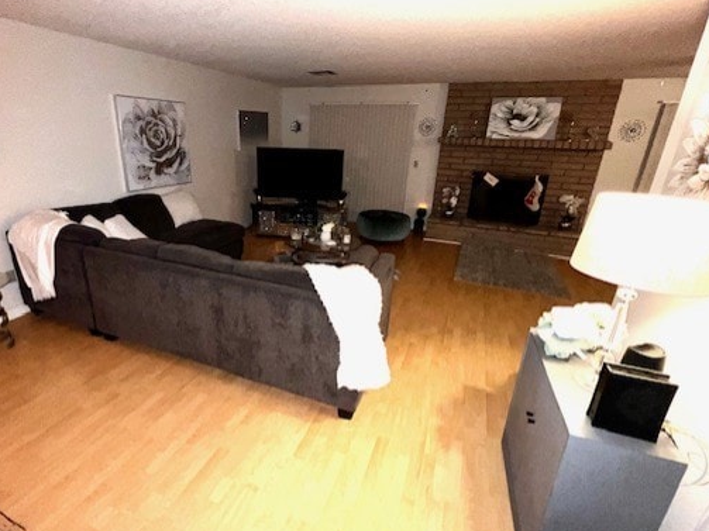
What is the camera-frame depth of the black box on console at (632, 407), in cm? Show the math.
Opposite edges: (593, 390), (668, 413)
Real size parallel to the image plane ≈ 23.1 cm
Size in the image = √((668 - 593)² + (413 - 390)²) = 78 px
Focal length ≈ 350 px
Distance from the camera = focal length × real size / size in the image = 350 × 23.1 / 78 = 103.7 cm
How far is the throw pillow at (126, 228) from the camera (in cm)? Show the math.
Opposite edges: (117, 214), (145, 238)
Real size parallel to the image plane ≈ 31.8 cm
Size in the image = √((145 - 117)² + (238 - 214)²) = 37 px
Distance from the camera = focal length × real size / size in the image = 350 × 31.8 / 37 = 300.8 cm
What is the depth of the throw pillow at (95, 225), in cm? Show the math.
Opposite edges: (81, 220), (109, 234)
Real size parallel to the image plane ≈ 25.7 cm
Size in the image = √((109 - 81)² + (234 - 220)²) = 31 px
Distance from the camera = focal length × real size / size in the image = 350 × 25.7 / 31 = 290.2 cm
